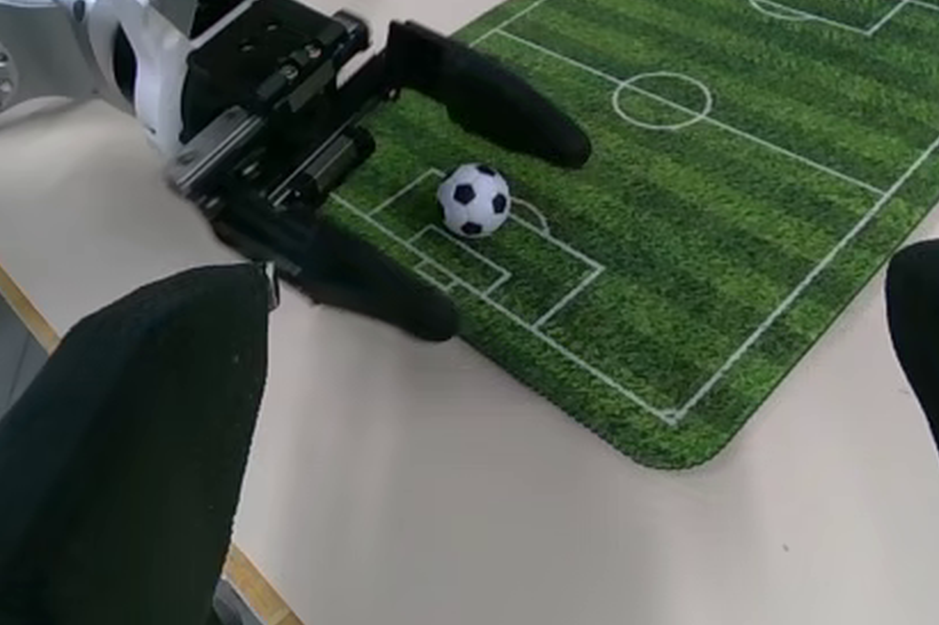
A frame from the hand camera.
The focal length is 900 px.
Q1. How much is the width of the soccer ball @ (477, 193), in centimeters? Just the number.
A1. 2.1

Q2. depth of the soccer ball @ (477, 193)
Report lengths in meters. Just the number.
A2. 0.280

